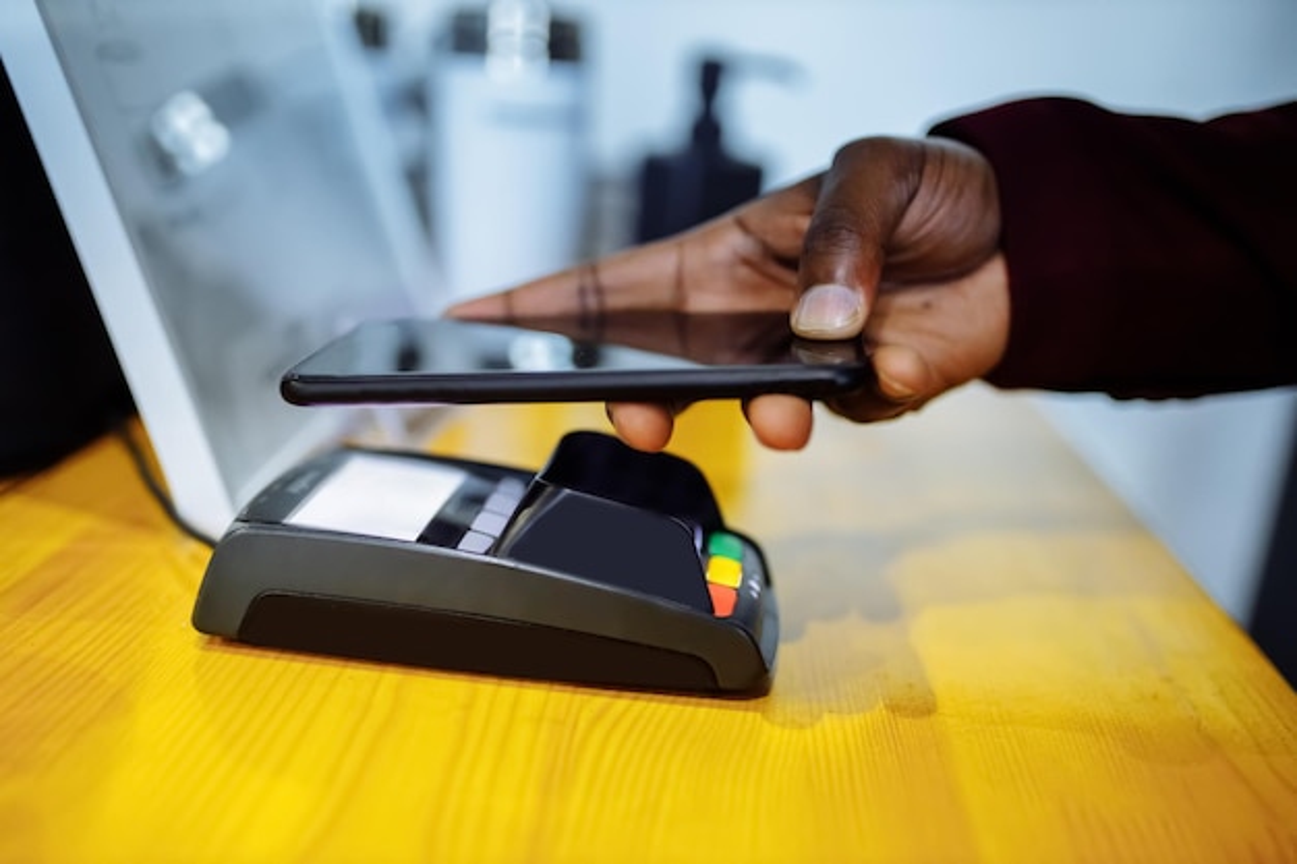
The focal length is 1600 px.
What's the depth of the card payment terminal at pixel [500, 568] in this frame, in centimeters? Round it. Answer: It's 39 cm away.
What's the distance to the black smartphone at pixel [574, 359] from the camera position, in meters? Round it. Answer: About 0.43 m from the camera.
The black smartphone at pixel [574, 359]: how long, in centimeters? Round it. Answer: 15 cm end to end.
